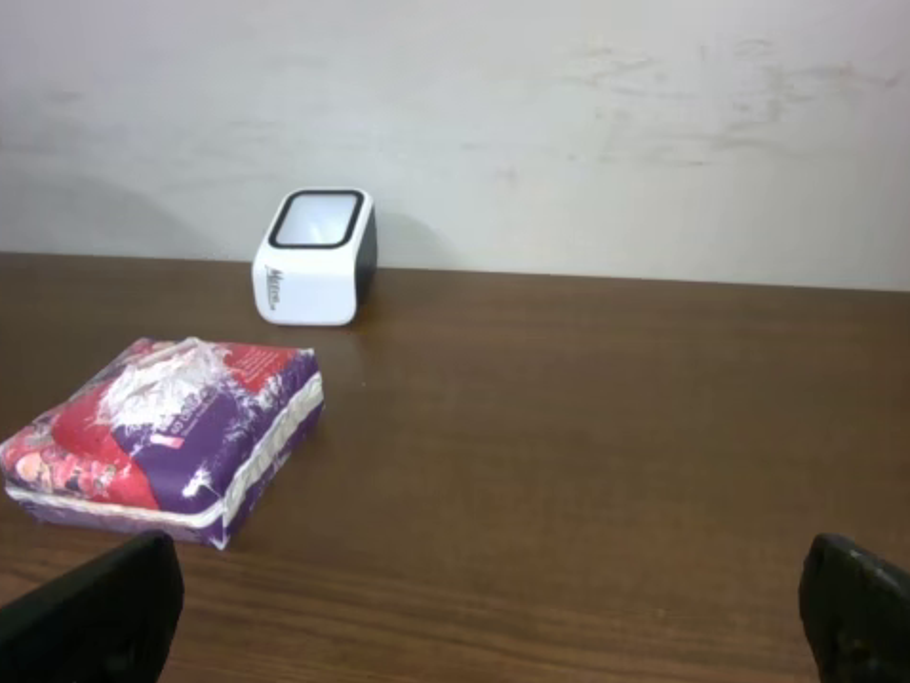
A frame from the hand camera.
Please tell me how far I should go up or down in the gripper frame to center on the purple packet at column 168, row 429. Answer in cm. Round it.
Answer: It's 10 cm down in the gripper's frame.
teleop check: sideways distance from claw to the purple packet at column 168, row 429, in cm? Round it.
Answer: Something like 16 cm to the left.
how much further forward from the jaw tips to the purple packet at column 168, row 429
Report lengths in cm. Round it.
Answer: About 19 cm along the axis.
